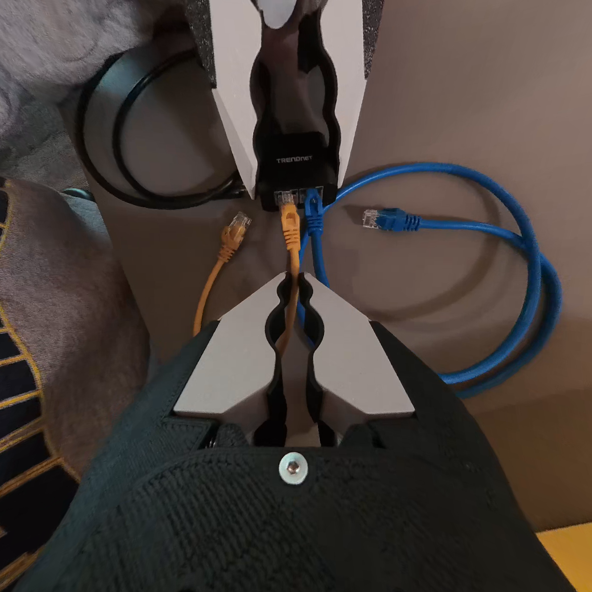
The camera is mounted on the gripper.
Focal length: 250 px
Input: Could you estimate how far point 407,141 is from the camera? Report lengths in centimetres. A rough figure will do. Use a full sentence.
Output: Measured from the camera, point 407,141 is 19 cm away.
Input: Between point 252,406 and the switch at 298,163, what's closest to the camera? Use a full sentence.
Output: Looking at point 252,406 and the switch at 298,163, the camera sits closer to point 252,406.
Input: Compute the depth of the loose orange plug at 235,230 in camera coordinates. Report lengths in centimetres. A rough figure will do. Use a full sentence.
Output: Relative to the camera, the loose orange plug at 235,230 sits at a depth of 19 cm.
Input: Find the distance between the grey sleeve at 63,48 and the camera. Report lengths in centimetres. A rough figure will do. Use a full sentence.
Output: The grey sleeve at 63,48 sits 19 cm from the camera.
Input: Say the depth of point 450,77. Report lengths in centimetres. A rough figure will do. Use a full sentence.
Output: Looking through the camera, point 450,77 is about 19 cm away.
